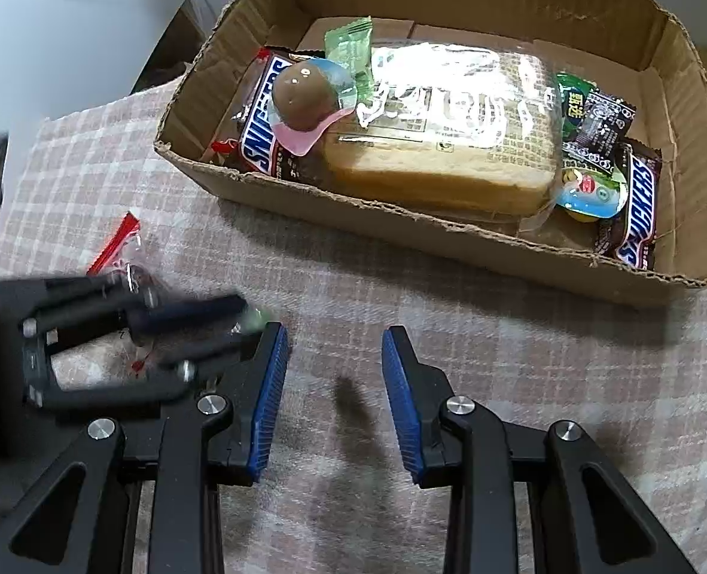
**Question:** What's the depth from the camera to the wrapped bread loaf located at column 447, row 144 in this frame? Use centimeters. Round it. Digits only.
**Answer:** 14

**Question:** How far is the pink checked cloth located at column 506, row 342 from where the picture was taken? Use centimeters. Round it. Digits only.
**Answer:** 16

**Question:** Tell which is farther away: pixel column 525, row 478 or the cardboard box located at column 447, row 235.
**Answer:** cardboard box located at column 447, row 235

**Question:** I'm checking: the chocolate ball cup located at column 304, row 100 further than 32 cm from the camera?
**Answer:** No.

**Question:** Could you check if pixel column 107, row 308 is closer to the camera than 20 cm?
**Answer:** Yes.

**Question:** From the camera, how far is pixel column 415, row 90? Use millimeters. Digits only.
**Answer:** 147

